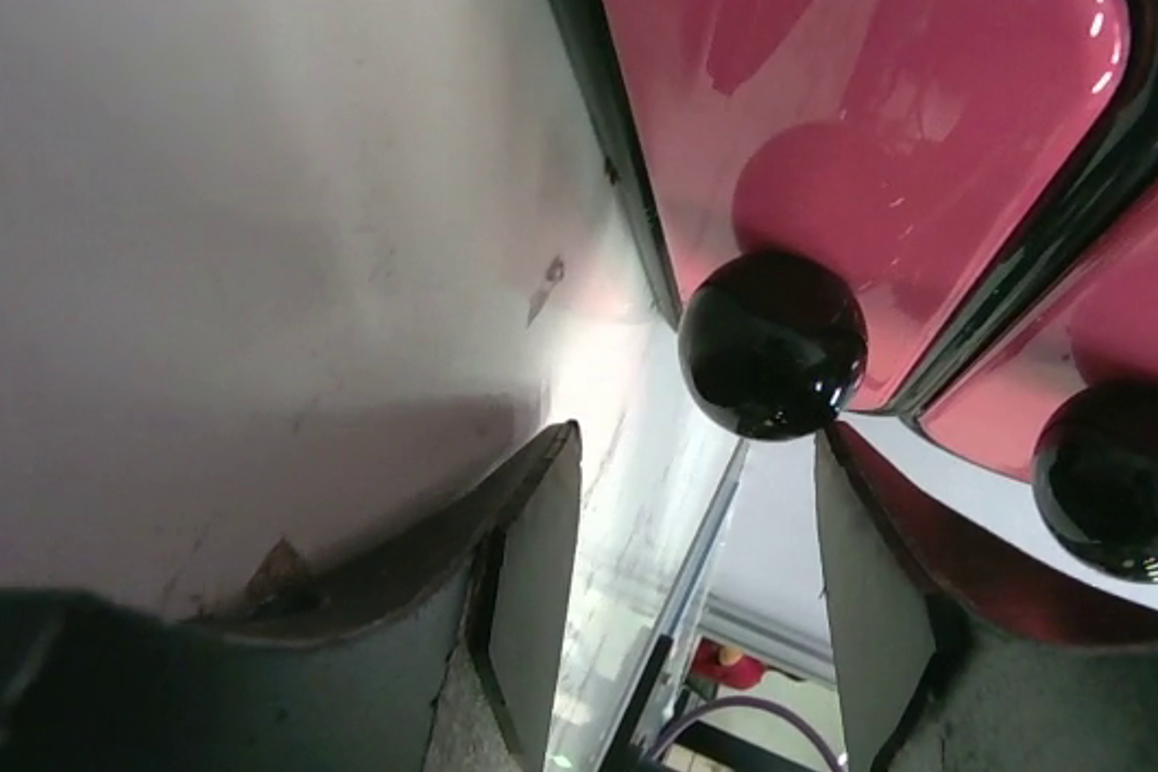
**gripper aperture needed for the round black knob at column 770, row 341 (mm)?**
28

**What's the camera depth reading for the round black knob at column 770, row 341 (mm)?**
125

